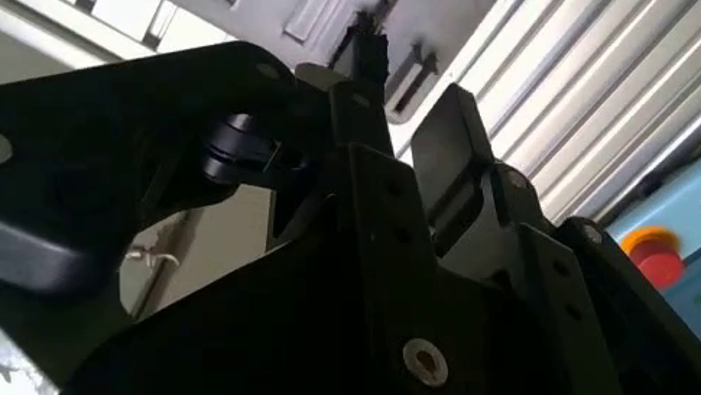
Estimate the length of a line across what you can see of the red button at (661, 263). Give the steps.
Physical size: about 3.0 cm
Opposite edges: (640, 240), (676, 280)
Size in pixels = sqrt((676 - 640)^2 + (280 - 240)^2) = 54 px
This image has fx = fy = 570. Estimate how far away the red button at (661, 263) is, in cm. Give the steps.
Depth = focal length * physical size / size in pixels = 570 * 3.0 / 54 = 31.7 cm
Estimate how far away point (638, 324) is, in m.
0.10
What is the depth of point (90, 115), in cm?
7.9
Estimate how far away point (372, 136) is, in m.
0.11
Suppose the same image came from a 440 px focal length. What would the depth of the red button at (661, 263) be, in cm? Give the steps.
Depth = focal length * physical size / size in pixels = 440 * 3.0 / 54 = 24.4 cm
